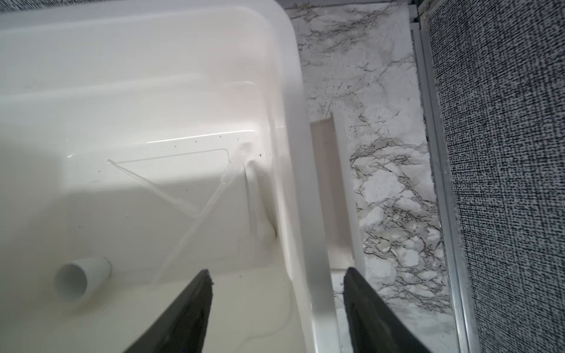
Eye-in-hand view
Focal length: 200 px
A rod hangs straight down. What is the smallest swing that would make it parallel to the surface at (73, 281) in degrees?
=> 61
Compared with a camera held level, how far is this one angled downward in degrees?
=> 85
